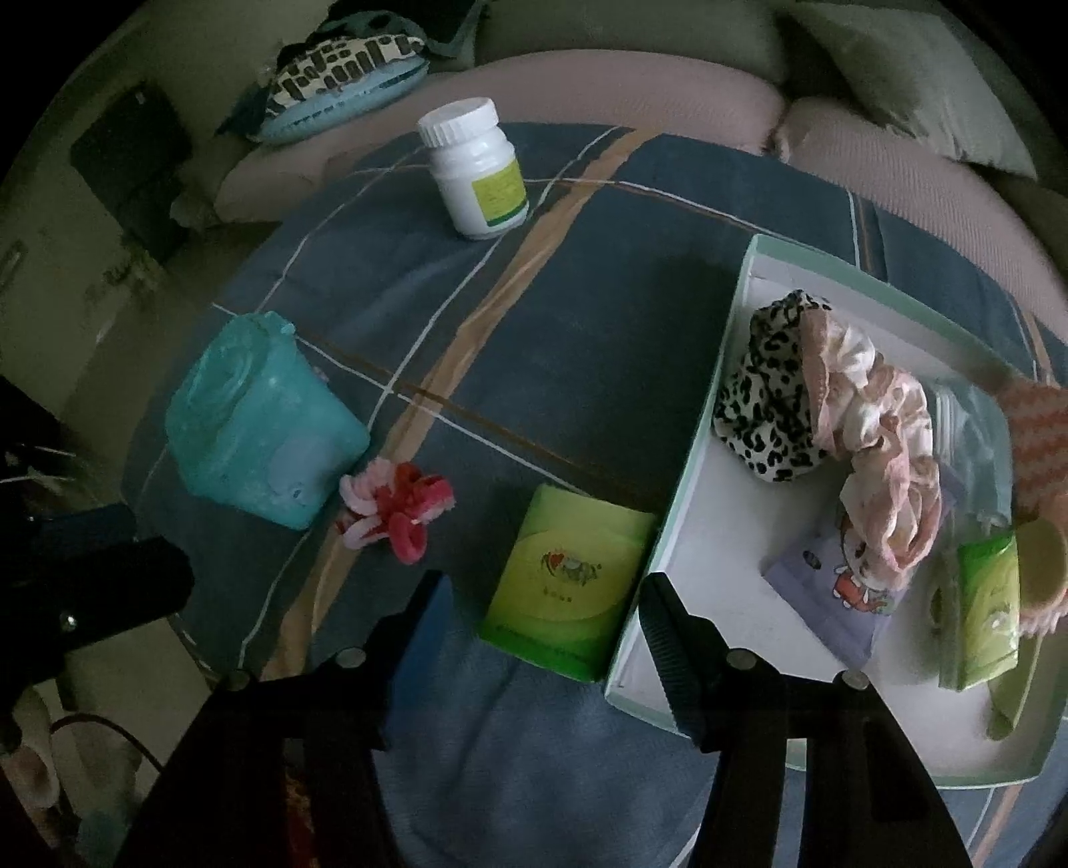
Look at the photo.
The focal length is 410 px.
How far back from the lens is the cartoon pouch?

Close to 12 centimeters.

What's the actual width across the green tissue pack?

About 4 centimeters across.

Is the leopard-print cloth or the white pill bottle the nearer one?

The leopard-print cloth is closer to the camera.

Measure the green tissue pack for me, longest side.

6 centimeters or so.

